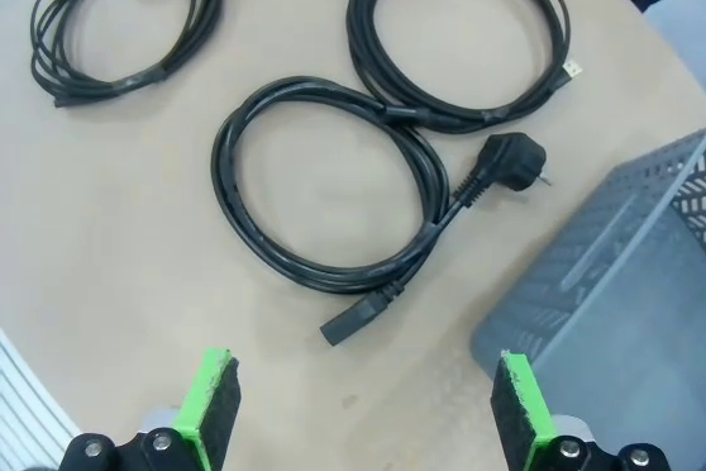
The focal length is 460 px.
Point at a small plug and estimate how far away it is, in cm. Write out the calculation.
Position in the image: (510, 161)
Edges: (478, 160), (526, 187)
Size in the image = sqrt((526 - 478)^2 + (187 - 160)^2) = 55 px
Actual size: about 3.8 cm
Distance from the camera = focal length * actual size / size in the image = 460 * 3.8 / 55 = 31.8 cm
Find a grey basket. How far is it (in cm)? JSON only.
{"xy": [659, 319], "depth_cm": 33.8}
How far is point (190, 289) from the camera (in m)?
0.301
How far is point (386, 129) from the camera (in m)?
0.311
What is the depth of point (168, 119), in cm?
30.1
